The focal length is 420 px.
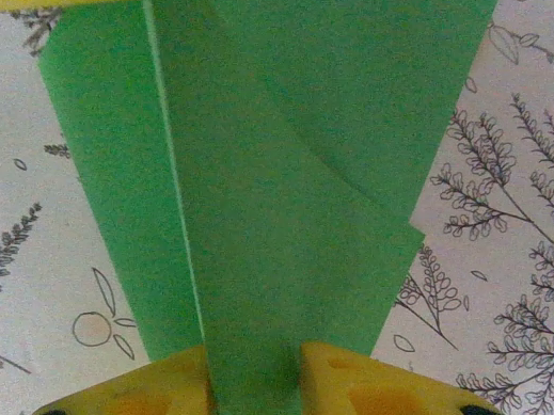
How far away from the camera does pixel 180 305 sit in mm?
96

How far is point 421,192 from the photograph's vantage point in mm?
110

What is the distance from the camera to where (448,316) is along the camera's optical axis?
110 millimetres

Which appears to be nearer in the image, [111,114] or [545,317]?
[111,114]

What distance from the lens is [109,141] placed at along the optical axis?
0.09 m

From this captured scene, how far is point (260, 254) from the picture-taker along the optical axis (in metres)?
0.09

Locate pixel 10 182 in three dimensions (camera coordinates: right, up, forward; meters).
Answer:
(-0.061, 0.006, 0.091)

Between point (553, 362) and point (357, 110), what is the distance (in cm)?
8.6

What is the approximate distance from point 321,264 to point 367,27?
0.06m

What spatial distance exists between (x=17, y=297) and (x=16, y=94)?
4.6 cm

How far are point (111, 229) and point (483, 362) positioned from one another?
0.10 meters

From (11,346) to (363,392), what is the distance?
0.08 meters

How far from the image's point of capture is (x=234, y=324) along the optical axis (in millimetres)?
89

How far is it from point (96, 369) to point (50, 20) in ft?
0.27

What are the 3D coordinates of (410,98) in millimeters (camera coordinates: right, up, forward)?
(35, 28, 110)

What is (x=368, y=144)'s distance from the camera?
4.20 inches

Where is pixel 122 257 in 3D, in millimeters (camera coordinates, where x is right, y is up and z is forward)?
(-36, -12, 95)

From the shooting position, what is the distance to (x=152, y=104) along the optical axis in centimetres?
9.5

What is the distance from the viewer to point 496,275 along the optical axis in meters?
0.11

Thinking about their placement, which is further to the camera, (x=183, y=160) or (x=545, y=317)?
(x=545, y=317)

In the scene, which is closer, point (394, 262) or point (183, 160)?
point (183, 160)
